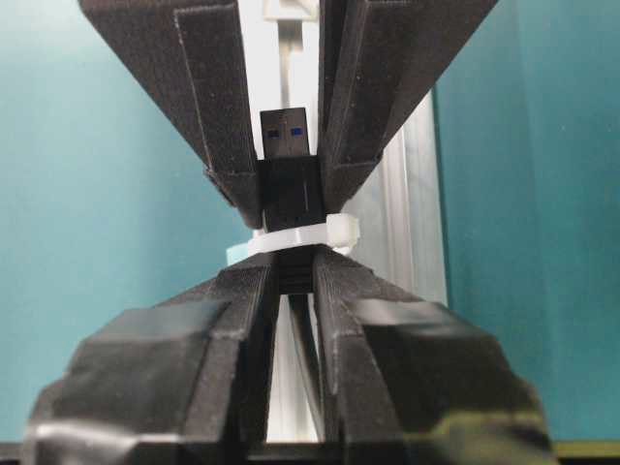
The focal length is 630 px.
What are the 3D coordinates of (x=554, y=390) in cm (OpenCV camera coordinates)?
(8.9, 5.3, 22.4)

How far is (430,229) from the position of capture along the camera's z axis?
0.20m

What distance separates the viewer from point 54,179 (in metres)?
0.22

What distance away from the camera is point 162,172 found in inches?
8.82

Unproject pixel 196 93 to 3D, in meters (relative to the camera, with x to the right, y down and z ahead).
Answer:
(-0.016, -0.022, 0.093)

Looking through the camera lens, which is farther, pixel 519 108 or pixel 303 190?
pixel 519 108

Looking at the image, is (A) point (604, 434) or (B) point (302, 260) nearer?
(B) point (302, 260)

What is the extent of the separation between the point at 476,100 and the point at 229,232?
104 millimetres

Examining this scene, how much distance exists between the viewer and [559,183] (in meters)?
0.23

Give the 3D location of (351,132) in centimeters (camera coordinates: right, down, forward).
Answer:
(0.8, -1.9, 10.8)

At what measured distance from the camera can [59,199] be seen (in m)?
0.22

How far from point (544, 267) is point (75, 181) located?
17.1 centimetres

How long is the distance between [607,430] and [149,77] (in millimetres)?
208

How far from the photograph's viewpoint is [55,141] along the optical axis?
223 millimetres

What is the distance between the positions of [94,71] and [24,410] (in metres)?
0.12

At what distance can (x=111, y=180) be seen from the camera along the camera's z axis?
223mm

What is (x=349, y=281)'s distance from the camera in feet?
0.40

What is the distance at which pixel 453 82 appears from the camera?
23.5cm

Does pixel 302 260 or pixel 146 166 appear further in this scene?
pixel 146 166

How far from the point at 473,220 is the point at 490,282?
23mm

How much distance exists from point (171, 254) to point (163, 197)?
0.02 metres
